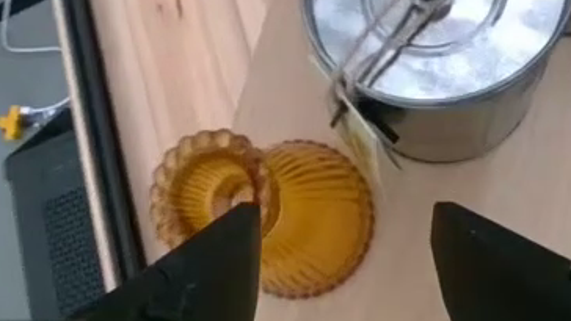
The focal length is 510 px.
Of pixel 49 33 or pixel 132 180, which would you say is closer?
pixel 132 180

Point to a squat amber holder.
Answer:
(267, 213)

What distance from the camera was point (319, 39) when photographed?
0.148m

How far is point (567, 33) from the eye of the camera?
0.207m

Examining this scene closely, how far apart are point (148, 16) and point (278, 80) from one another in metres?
0.257

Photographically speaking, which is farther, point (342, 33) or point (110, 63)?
point (110, 63)

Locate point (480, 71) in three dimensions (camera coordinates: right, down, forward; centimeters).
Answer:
(5.2, -2.4, 13.2)

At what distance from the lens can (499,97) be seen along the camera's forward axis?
0.444 ft

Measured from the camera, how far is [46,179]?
65.2 cm

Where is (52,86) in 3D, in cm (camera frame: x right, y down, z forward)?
(-69.8, -22.3, 153.7)

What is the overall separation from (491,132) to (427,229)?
5.3cm

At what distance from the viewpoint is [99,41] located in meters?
0.463

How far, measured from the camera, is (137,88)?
0.442 m

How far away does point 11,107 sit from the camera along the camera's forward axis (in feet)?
5.117

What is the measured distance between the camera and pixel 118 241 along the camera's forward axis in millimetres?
402

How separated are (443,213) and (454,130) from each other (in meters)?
0.067

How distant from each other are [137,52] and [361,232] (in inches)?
12.39

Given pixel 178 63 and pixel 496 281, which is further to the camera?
pixel 178 63
